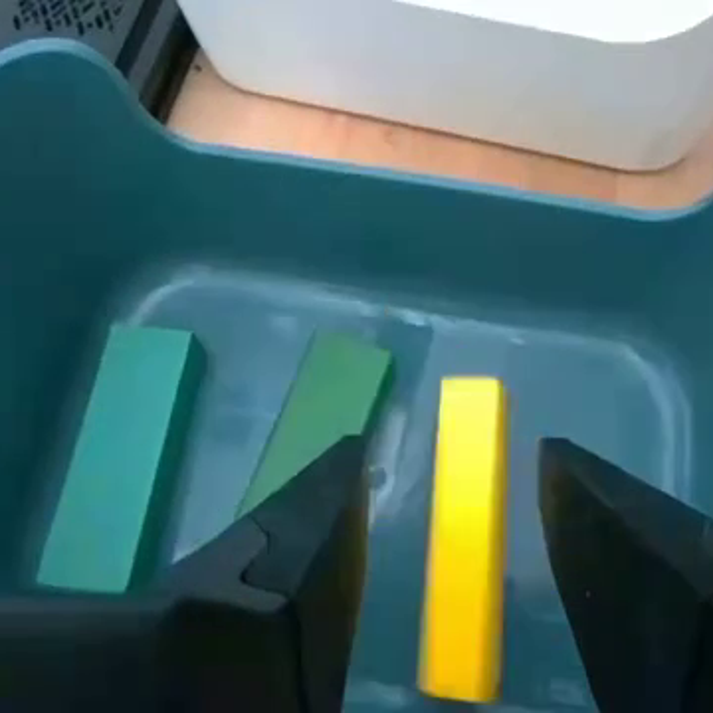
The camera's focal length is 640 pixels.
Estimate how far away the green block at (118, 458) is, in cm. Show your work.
True span ≈ 2.7 cm
Edges: (76, 446), (173, 475)
Span in the image = sqrt((173 - 76)^2 + (475 - 446)^2) = 101 px
Depth = focal length * true span / span in the image = 640 * 2.7 / 101 = 17.1 cm
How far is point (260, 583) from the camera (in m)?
0.061
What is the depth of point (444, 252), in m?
0.181
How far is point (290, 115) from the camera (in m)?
0.224
